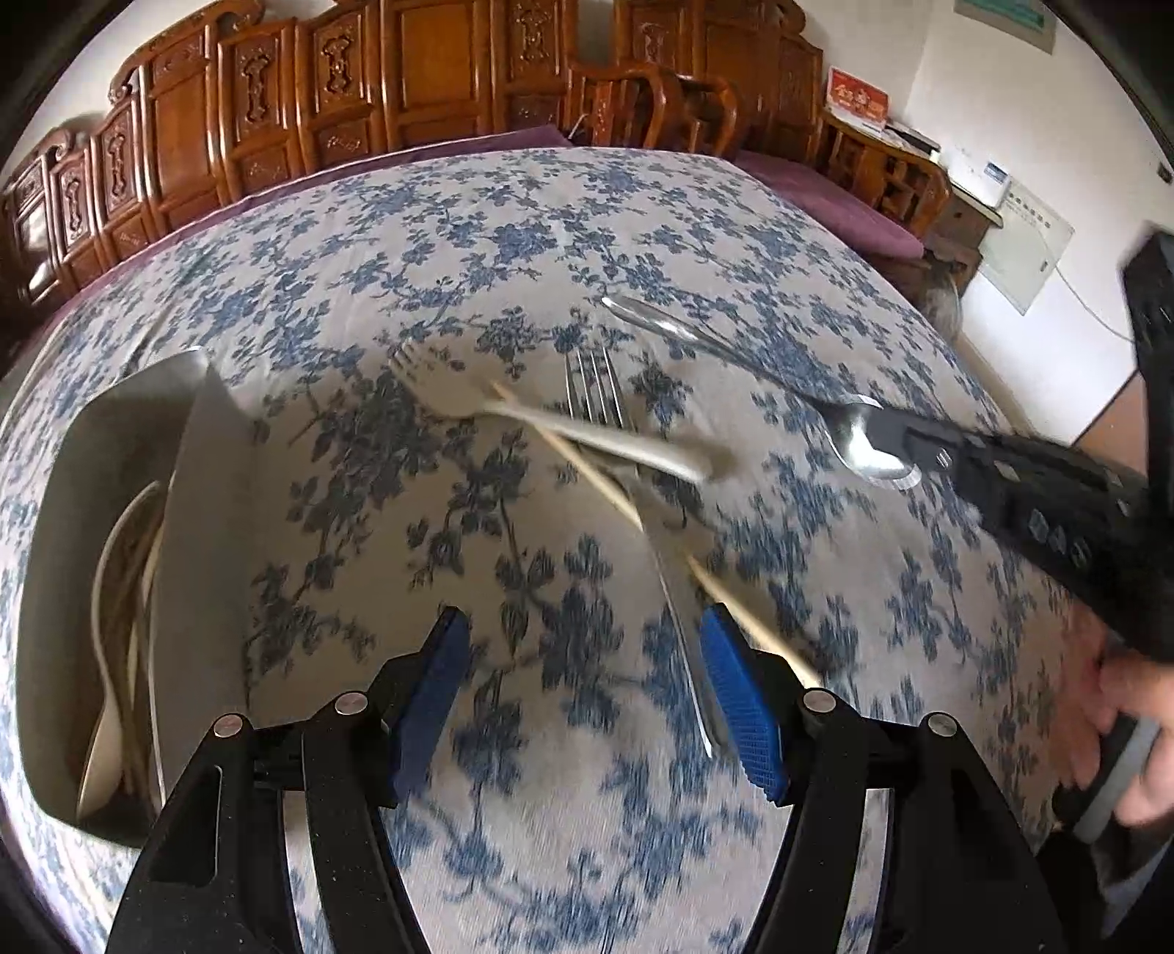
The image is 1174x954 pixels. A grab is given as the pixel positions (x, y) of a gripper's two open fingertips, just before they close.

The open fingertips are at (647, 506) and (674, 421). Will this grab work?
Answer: Yes

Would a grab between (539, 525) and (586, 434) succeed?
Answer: No

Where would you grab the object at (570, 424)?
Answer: [[629, 478], [646, 430]]

